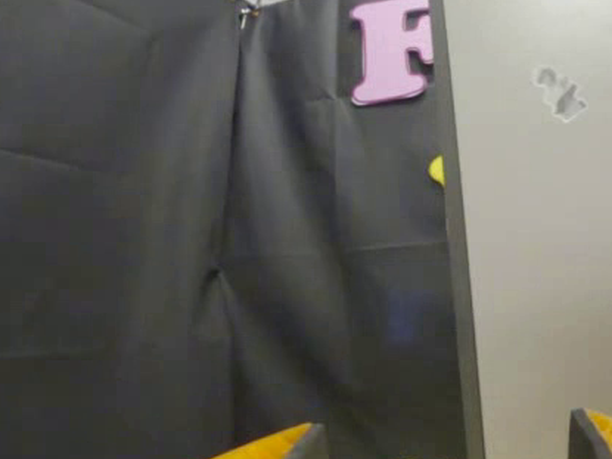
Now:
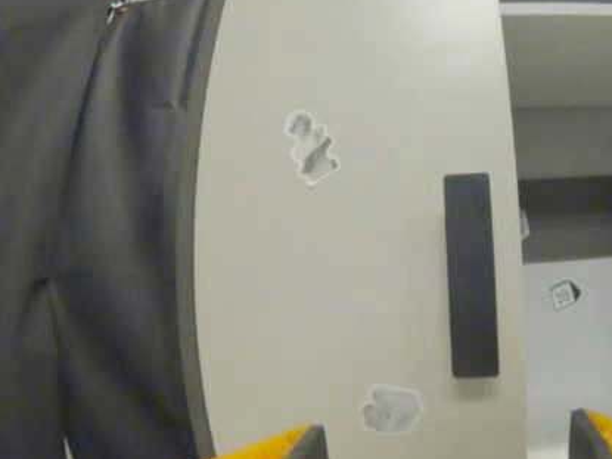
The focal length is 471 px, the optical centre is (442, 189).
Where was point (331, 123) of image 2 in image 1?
[570, 73]
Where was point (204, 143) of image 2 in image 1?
[457, 99]
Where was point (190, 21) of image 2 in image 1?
[331, 19]
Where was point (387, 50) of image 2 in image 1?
[603, 15]
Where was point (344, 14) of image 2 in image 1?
out of view
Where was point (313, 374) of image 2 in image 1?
[583, 283]
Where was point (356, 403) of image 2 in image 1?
out of view
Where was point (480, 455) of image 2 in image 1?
out of view
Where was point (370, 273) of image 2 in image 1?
out of view
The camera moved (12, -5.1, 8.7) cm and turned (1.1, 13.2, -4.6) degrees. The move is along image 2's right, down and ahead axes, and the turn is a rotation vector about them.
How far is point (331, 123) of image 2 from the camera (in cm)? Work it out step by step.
In image 1: (570, 73)
Lens distortion: too large to triangulate
Estimated depth ≈ 35.9 cm
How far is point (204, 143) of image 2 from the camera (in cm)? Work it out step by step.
In image 1: (457, 99)
Lens distortion: too large to triangulate
Estimated depth ≈ 36.4 cm
